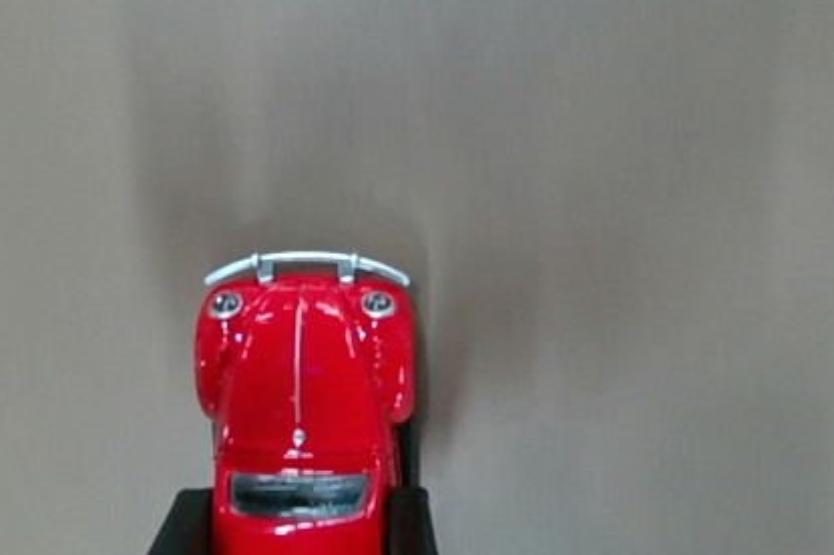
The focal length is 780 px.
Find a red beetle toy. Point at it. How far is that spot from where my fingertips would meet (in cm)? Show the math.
Where the fingertips would meet: at (303, 532), depth ~ 16.4 cm
Red beetle toy: at (302, 348), depth ~ 14.2 cm
Forward = object depth - fingertip depth = 14.2 - 16.4 = -2.2 cm
Right of the fingertips ~ 0.1 cm
Down from the fingertips ~ -4.2 cm
Total distance = sqrt(forward**2 + right**2 + down**2) = sqrt((-2.2)**2 + 0.1**2 + (-4.2)**2) = 4.7 cm
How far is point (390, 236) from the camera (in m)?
0.165
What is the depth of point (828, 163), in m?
0.155
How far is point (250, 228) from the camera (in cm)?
16.8
